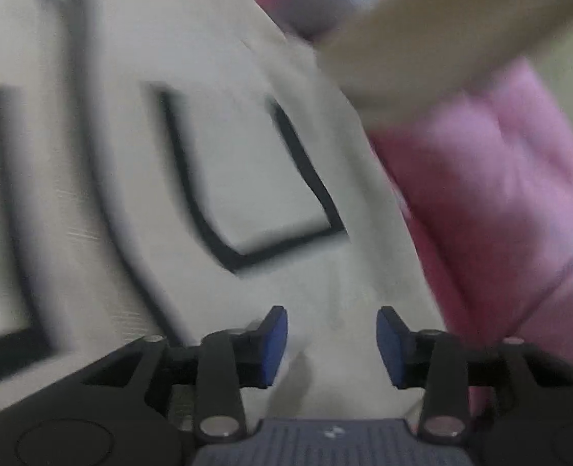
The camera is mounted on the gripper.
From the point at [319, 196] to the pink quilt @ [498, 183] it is 0.22 meters.
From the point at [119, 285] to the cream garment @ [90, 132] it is 0.08 meters.
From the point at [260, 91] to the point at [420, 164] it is 0.21 meters.
